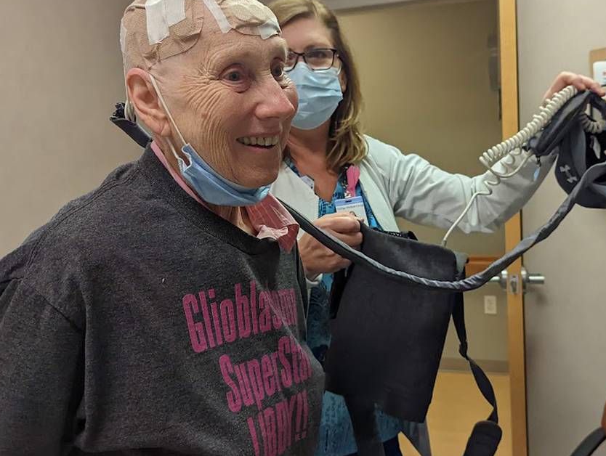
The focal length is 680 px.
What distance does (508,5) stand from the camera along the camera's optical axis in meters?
1.85

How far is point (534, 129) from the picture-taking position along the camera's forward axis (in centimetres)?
121

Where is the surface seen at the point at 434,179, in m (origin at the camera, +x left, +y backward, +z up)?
(-0.29, -1.48, 0.11)

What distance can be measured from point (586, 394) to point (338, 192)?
1268 mm

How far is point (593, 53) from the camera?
6.55ft

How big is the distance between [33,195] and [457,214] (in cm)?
161

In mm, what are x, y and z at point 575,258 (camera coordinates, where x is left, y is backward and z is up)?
(-854, -2078, -96)

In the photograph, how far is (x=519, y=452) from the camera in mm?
2003

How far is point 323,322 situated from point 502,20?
3.62ft

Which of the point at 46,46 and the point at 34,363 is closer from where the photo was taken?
the point at 34,363

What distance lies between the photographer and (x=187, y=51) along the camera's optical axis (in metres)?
0.74

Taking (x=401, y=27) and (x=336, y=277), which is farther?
(x=401, y=27)

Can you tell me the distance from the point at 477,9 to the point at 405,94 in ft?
2.43

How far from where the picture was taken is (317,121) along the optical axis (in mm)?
1303

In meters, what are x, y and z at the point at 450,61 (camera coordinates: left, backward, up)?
(-1.01, -4.53, 1.14)

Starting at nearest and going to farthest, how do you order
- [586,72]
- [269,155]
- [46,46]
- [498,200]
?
[269,155], [498,200], [586,72], [46,46]

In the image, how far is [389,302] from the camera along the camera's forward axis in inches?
44.0

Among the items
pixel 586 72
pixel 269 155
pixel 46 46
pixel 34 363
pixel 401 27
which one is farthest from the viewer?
pixel 401 27

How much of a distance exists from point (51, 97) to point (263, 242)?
6.22ft

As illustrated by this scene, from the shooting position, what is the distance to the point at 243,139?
2.57ft

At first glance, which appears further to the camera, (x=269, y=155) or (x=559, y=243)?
(x=559, y=243)

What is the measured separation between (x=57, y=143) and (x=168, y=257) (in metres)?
1.96

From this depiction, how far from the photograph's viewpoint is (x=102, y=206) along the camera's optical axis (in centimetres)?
76
